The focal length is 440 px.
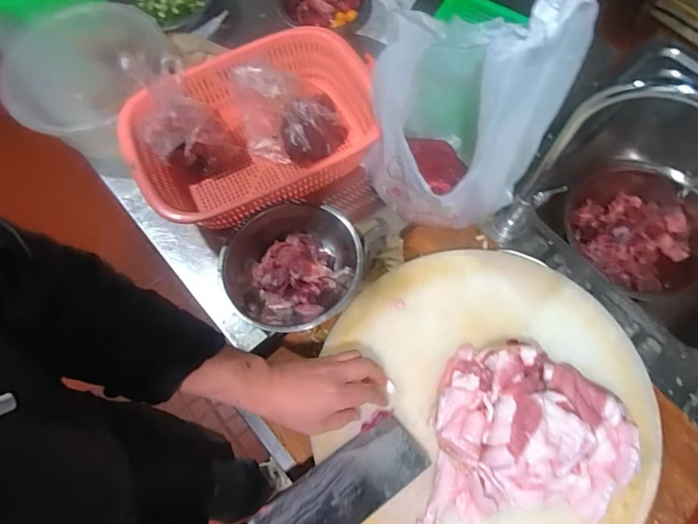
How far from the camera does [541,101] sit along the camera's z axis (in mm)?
470

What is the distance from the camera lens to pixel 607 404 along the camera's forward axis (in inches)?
18.80

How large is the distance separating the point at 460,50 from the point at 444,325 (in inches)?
12.95

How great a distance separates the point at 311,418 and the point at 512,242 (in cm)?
43.7

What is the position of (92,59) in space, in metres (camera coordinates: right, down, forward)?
(-0.410, -0.321, 0.757)

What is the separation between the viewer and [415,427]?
51.3 centimetres

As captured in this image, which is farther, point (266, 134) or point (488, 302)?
point (266, 134)

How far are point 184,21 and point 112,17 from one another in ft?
0.36

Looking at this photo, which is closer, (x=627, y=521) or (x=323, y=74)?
(x=627, y=521)

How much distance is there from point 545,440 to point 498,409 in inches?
2.23

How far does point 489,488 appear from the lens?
460 millimetres

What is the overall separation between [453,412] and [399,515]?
133mm

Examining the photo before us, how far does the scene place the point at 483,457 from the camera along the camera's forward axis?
46.5 centimetres

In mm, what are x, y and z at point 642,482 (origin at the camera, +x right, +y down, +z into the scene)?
(337, 254, 466)

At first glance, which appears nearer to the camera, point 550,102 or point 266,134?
point 550,102

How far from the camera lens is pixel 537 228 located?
70.0 cm

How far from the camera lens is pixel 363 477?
18.90 inches

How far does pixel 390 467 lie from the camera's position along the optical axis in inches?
18.98

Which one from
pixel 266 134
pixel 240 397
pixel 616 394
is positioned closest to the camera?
pixel 240 397

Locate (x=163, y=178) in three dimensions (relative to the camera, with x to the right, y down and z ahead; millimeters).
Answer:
(-268, -119, 666)

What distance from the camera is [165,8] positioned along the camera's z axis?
85.3 cm

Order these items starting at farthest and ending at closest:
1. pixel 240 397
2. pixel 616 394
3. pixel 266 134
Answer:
1. pixel 266 134
2. pixel 616 394
3. pixel 240 397
